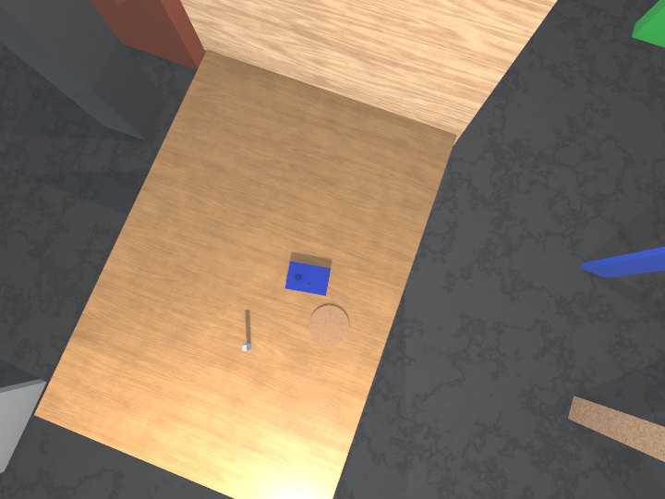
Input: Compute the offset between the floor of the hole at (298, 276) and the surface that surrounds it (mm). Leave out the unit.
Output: 9
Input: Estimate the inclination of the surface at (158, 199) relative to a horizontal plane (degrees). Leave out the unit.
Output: 0
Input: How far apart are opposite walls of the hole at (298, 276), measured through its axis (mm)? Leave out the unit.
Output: 20
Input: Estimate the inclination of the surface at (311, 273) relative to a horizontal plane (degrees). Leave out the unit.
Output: 0
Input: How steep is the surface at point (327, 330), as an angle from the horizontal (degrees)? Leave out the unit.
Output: 0
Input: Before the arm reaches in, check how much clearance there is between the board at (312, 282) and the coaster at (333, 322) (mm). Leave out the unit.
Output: 25
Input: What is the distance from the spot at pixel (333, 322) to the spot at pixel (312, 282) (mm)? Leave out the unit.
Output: 118
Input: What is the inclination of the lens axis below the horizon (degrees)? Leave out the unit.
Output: 81
